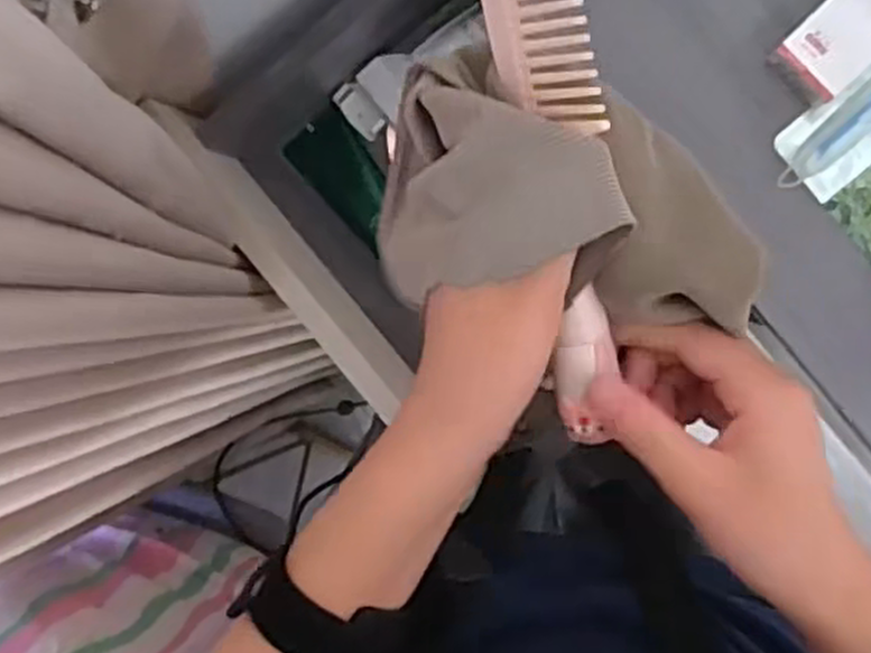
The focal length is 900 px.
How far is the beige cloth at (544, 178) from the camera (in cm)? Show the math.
Edges: (378, 254), (762, 254)
Real size ≈ 14.4 cm
Size in pixels = 762 - 378 = 384 px
Depth = focal length · real size / size in pixels = 900 · 14.4 / 384 = 33.8 cm
